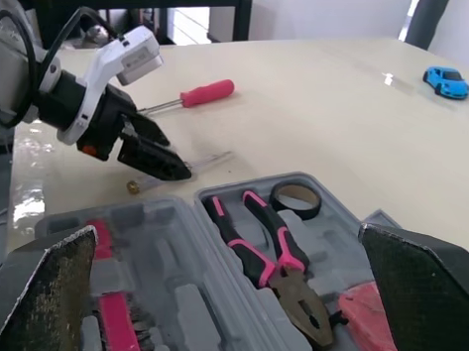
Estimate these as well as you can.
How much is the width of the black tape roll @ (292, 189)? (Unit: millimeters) Around 42 mm, I'd say.
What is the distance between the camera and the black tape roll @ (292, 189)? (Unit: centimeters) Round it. I'd estimate 34 cm.
